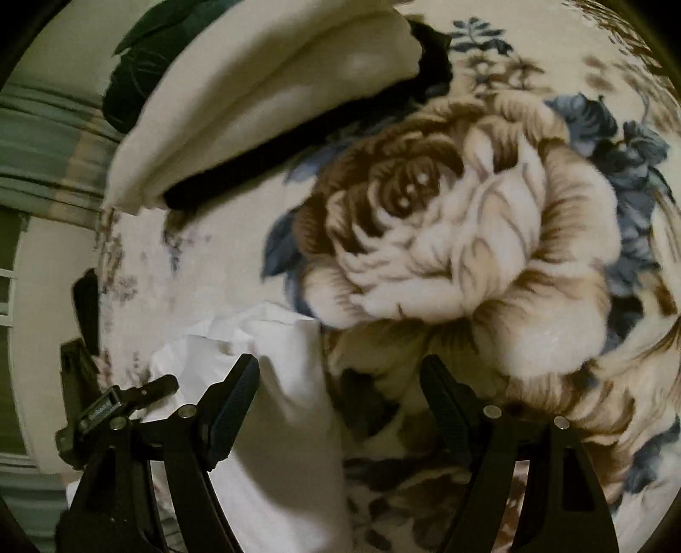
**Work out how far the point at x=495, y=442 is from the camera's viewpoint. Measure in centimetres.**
5.6

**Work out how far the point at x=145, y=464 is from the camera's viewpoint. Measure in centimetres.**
5.7

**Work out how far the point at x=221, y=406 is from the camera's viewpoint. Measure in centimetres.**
8.0

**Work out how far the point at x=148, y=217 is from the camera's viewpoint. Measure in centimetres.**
38.4

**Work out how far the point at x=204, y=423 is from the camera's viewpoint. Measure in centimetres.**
6.9

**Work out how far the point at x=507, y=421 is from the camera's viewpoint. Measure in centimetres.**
6.4

